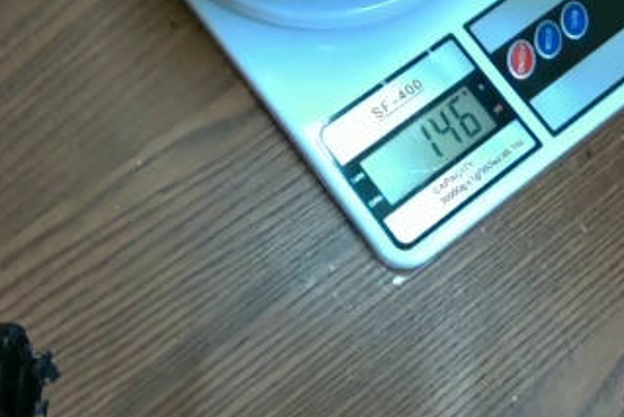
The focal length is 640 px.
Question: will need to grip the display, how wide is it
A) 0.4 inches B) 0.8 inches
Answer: B

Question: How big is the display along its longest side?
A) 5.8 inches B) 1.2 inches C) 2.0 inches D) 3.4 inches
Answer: C

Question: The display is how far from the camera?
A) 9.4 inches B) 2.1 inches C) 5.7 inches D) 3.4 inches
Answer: A

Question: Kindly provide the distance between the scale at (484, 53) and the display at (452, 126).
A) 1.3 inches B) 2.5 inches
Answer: A

